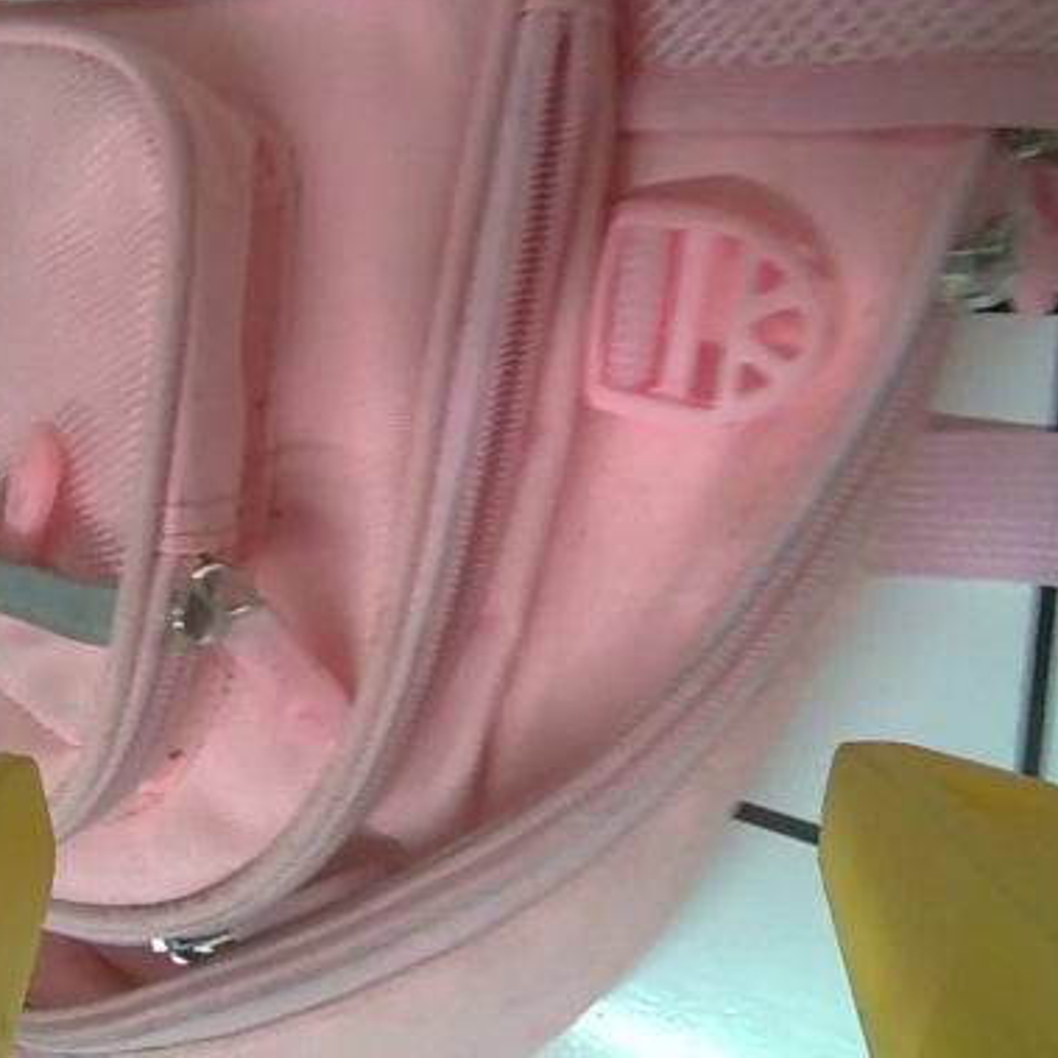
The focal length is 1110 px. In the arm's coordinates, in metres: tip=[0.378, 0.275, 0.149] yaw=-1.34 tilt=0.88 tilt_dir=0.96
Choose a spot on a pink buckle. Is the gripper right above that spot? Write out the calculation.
Pink buckle: at (710, 319)
Spot straight below the gripper: (903, 671)
Error right in the picture ≈ -0.007 m
Error up in the picture ≈ 0.055 m
Picture right, in the arm's axes = (cos(yaw), sin(yaw)) = (cos(-1.34), sin(-1.34)) = (0.229, -0.973)
Picture up, in the arm's axes = (-sin(yaw), cos(yaw)) = (0.973, 0.229)
Move = error right × picture right + error up × picture up = -0.007 × (0.229, -0.973) + 0.055 × (0.973, 0.229) = (0.052, 0.019) m
Goal = tip + move = (0.378, 0.275) + (0.052, 0.019) = (0.430, 0.294) m
Length of the move = √(0.052² + 0.019²) = 0.055 m
Lined up (within 0.02 m)? 0.055 ≥ 0.02, so no
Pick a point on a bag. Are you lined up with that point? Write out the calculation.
Bag: at (314, 386)
Spot straight below the gripper: (903, 671)
Error right in the picture ≈ -0.062 m
Error up in the picture ≈ 0.050 m
Picture right, in the arm's axes = (cos(yaw), sin(yaw)) = (cos(-1.34), sin(-1.34)) = (0.229, -0.973)
Picture up, in the arm's axes = (-sin(yaw), cos(yaw)) = (0.973, 0.229)
Move = error right × picture right + error up × picture up = -0.062 × (0.229, -0.973) + 0.050 × (0.973, 0.229) = (0.034, 0.072) m
Goal = tip + move = (0.378, 0.275) + (0.034, 0.072) = (0.412, 0.347) m
Length of the move = √(0.034² + 0.072²) = 0.080 m
Lined up (within 0.02 m)? 0.080 ≥ 0.02, so no
